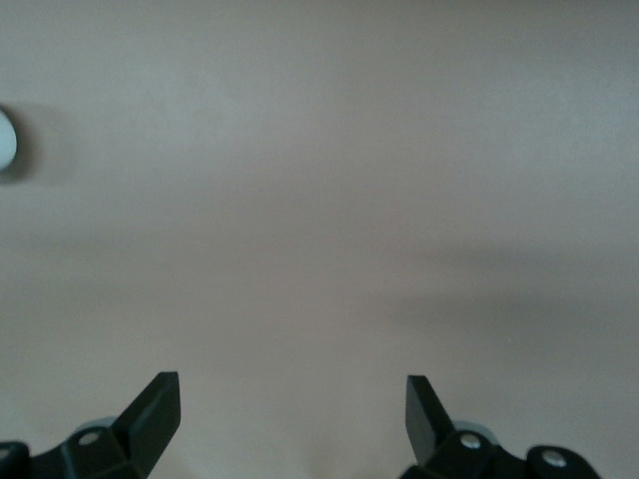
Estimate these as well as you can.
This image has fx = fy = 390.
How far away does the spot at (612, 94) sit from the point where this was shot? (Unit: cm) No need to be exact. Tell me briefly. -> Somewhere near 52 cm.
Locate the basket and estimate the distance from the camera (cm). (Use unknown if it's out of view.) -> unknown
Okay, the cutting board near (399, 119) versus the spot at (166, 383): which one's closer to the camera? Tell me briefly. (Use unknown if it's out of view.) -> unknown
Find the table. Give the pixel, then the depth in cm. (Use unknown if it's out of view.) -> (293, 419), 65 cm
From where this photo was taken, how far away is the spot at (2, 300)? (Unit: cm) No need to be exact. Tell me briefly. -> 63 cm from the camera.
